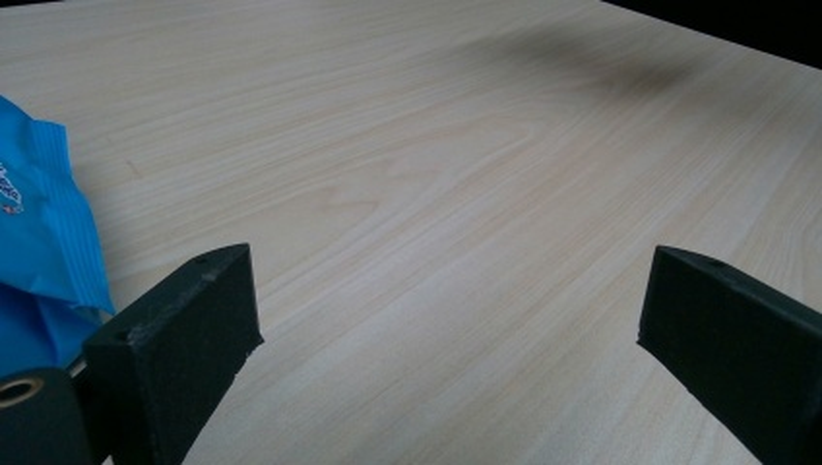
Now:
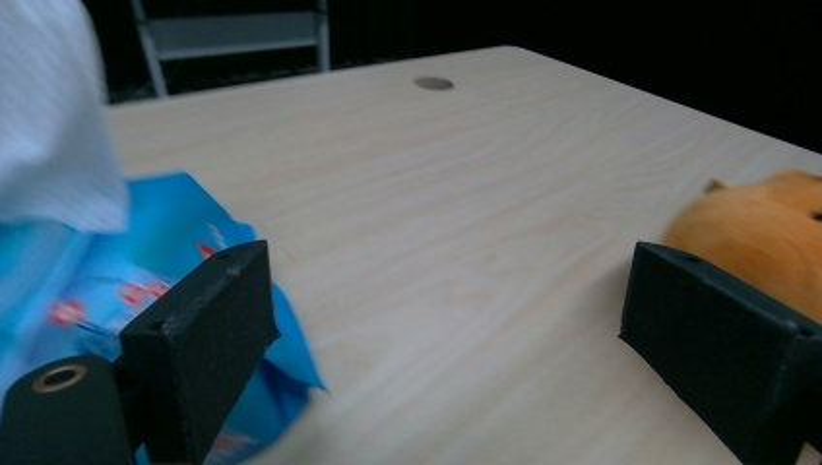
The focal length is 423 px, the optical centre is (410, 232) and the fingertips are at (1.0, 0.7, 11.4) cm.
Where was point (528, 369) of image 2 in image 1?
[411, 279]
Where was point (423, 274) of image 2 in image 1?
[300, 182]
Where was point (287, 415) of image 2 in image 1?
[54, 344]
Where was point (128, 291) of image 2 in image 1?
out of view
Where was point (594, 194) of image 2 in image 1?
[522, 95]
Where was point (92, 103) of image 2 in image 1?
out of view
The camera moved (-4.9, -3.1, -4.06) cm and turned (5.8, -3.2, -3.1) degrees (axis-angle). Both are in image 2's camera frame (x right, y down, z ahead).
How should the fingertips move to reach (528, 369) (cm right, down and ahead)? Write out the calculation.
In image 1: (411, 279)
Lens distortion: small
Without the rotation = (411, 279) rotated by (-5.8, 3.2, 3.1) degrees = (431, 324)
Shift in x = 431 − 528 = -97 px
Pixels from centre = 431 − 410 = 21 px
Depth = (focal length × move right − pixels from centre × move ahead) ÷ shift = (423 × (-4.9) − 21 × (-4.06)) ÷ (-97) = (-2072.7 − (-85.26)) ÷ (-97) = -1987.44 ÷ (-97) = 20.5 cm
Right of the camera = (x − centre x) × depth ÷ focal length = (528 − 410) × 20.5 ÷ 423 = 5.7 cm
Down from the camera = (y − centre y) × depth ÷ focal length = (369 − 232) × 20.5 ÷ 423 = 6.6 cm
From the fingertips = (right, down, depth) − fingertips = (5.7, 6.6, 20.5) − (1.0, 0.7, 11.4) = (4.7, 5.9, 9.1) cm
Would closing now pinch that exact spot? no
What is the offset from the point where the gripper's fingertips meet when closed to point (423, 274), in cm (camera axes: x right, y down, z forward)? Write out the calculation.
In image 1: (300, 182)
Lens distortion: small
Without the rotation = (300, 182) rotated by (-5.8, 3.2, 3.1) degrees = (327, 220)
Shift in x = 327 − 423 = -96 px
Pixels from centre = 327 − 410 = -83 px
Depth = (focal length × move right − pixels from centre × move ahead) ÷ shift = (423 × (-4.9) − (-83) × (-4.06)) ÷ (-96) = (-2072.7 − 336.98) ÷ (-96) = -2409.68 ÷ (-96) = 25.1 cm
Right of the camera = (x − centre x) × depth ÷ focal length = (423 − 410) × 25.1 ÷ 423 = 0.8 cm
Down from the camera = (y − centre y) × depth ÷ focal length = (274 − 232) × 25.1 ÷ 423 = 2.5 cm
From the fingertips = (right, down, depth) − fingertips = (0.8, 2.5, 25.1) − (1.0, 0.7, 11.4) = (-0.2, 1.8, 13.7) cm
Would closing now pinch that exact spot? no
